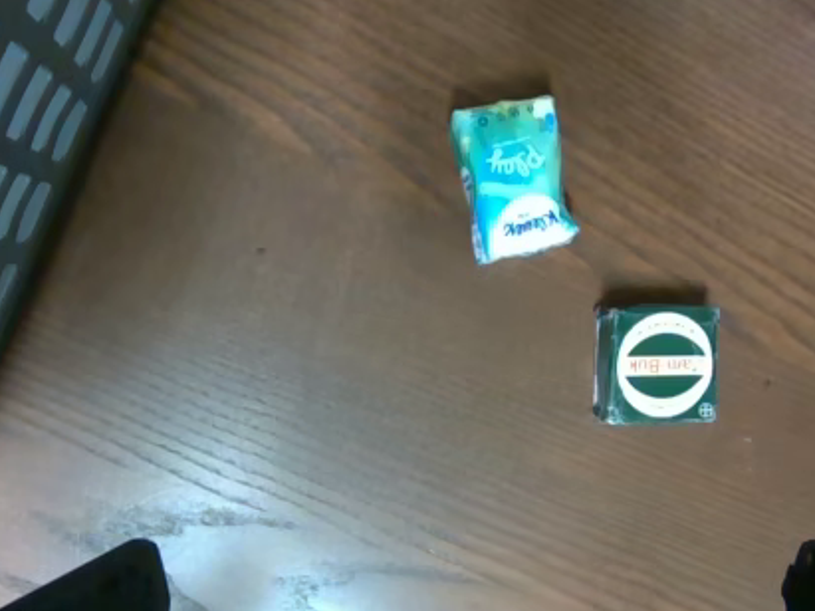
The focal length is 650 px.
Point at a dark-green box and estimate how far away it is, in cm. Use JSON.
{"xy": [657, 340], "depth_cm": 34.1}
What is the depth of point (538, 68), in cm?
34.6
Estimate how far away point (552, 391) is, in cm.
35.9
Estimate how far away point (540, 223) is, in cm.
31.8
